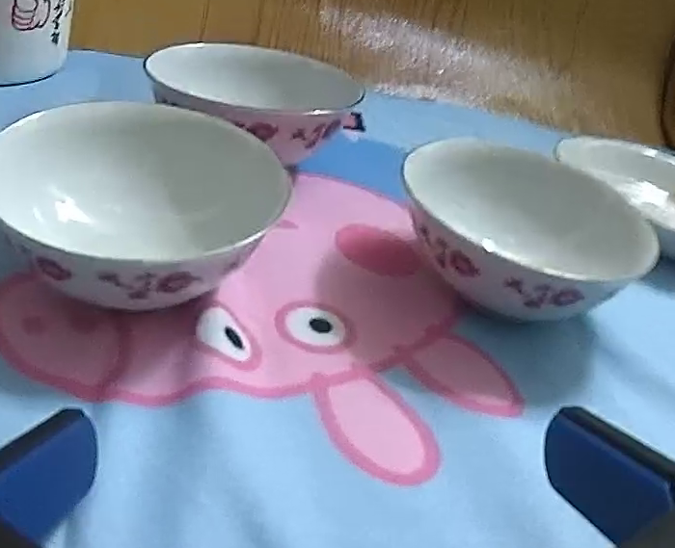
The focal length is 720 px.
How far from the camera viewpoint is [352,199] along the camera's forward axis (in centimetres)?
29.8

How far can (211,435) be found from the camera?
6.77 inches

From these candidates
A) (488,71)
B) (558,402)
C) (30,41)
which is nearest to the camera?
(558,402)

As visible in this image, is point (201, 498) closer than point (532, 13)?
Yes

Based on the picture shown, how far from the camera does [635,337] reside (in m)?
0.250

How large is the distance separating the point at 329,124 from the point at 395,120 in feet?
0.428

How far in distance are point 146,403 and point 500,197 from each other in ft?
0.523

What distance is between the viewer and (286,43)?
1.456ft

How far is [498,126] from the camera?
432 millimetres

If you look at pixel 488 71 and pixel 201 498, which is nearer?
pixel 201 498

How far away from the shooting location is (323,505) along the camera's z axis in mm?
162

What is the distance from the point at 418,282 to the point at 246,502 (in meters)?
0.116

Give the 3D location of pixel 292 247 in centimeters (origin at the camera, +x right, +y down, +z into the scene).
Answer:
(-1.6, -1.0, 25.5)

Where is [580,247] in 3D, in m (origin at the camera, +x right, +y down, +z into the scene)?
(0.091, -0.009, 0.260)

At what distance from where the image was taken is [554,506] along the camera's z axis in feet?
0.569

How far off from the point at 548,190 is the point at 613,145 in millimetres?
132

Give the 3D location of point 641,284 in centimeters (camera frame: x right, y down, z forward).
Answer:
(13.0, 0.5, 28.8)

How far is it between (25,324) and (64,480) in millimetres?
84

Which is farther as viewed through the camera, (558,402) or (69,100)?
(69,100)

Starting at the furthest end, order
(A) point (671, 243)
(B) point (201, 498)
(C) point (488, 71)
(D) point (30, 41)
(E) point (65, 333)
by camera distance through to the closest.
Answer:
(C) point (488, 71)
(D) point (30, 41)
(A) point (671, 243)
(E) point (65, 333)
(B) point (201, 498)

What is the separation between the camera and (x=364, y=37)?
462mm

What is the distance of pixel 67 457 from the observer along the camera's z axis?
119mm

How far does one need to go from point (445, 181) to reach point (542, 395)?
0.089 meters
